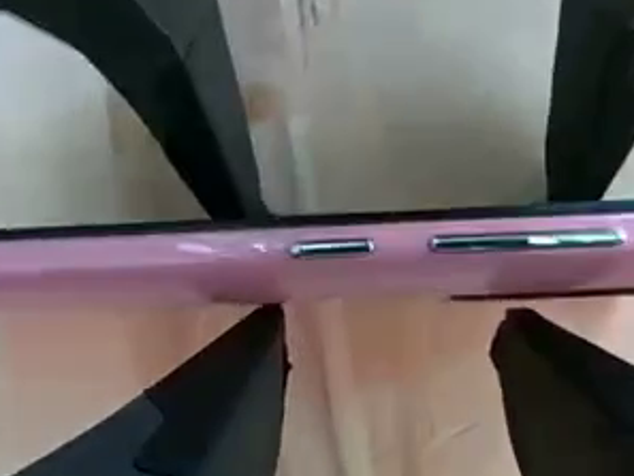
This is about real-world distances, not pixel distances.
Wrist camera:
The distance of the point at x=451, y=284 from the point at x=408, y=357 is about four centimetres.
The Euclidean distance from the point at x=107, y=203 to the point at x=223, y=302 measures seven centimetres.
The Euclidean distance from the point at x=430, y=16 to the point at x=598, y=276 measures nine centimetres.
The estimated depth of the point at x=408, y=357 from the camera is fourteen centimetres.
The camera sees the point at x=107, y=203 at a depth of sixteen centimetres.
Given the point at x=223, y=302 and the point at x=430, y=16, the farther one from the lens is the point at x=430, y=16.
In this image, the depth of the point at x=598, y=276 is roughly nine centimetres.
